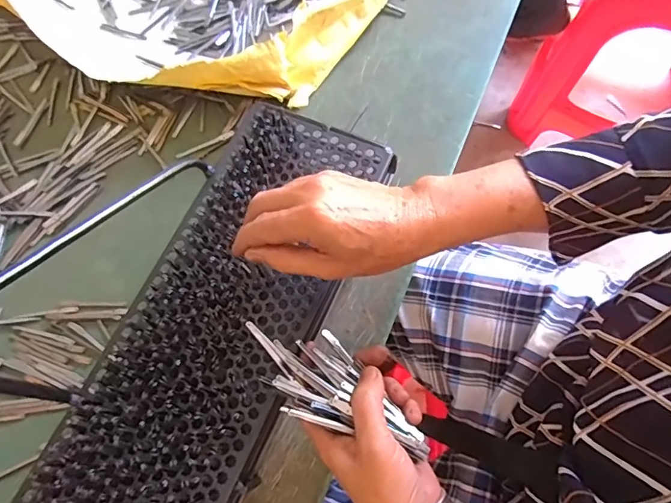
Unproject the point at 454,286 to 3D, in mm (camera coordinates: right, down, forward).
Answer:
(120, 35, 471)

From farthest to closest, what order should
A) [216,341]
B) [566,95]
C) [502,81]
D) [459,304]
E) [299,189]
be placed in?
1. [502,81]
2. [566,95]
3. [459,304]
4. [216,341]
5. [299,189]

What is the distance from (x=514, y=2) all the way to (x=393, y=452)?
54.6 centimetres

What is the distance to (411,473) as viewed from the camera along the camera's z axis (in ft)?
1.003

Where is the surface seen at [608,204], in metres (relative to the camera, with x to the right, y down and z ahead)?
(0.178, -0.030, 0.304)

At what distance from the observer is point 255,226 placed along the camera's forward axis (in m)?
0.302

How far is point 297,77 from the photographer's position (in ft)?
1.700

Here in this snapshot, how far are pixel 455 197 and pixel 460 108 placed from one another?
25.8cm

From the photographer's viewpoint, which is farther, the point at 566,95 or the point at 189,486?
the point at 566,95

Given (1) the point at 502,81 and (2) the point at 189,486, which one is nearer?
(2) the point at 189,486

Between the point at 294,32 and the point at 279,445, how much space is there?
16.23 inches

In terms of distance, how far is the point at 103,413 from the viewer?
0.339 meters

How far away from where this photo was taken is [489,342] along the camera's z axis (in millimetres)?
446

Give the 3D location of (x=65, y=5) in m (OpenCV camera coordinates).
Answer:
(-0.351, -0.319, 0.605)

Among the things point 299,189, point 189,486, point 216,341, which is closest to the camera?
point 299,189

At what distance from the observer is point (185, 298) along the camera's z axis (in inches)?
14.54

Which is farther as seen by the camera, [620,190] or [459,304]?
[459,304]

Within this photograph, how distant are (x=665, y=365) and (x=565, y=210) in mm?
106

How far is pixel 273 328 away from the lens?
366 mm

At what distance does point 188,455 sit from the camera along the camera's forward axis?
13.04 inches

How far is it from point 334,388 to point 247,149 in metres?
0.220

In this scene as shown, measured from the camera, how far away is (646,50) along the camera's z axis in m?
1.263

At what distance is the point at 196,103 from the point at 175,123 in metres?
0.034
